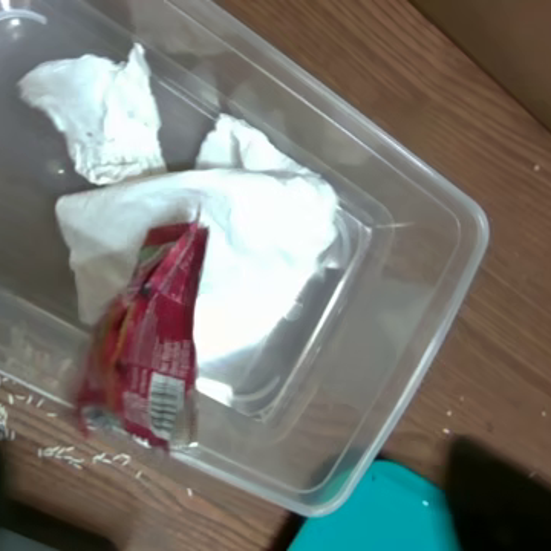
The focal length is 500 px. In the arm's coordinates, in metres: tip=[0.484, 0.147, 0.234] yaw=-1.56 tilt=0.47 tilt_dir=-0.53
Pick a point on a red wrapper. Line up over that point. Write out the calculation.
Red wrapper: pixel (135, 400)
Going straight down, the gripper lands at: (160, 354)
Gap right in the picture ≈ -0.009 m
Gap up in the picture ≈ -0.016 m
Picture right, in the arm's axes = (cos(yaw), sin(yaw)) = (cos(-1.56), sin(-1.56)) = (0.011, -1.000)
Picture up, in the arm's axes = (-sin(yaw), cos(yaw)) = (1.000, 0.011)
Move = gap right × picture right + gap up × picture up = -0.009 × (0.011, -1.000) + (-0.016) × (1.000, 0.011) = (-0.016, 0.009) m
Target = tip + move = (0.484, 0.147) + (-0.016, 0.009) = (0.468, 0.156) m
Distance to move = √((-0.016)² + 0.009²) = 0.018 m
Lined up to begin with (within 0.02 m)? 0.018 < 0.02, so yes
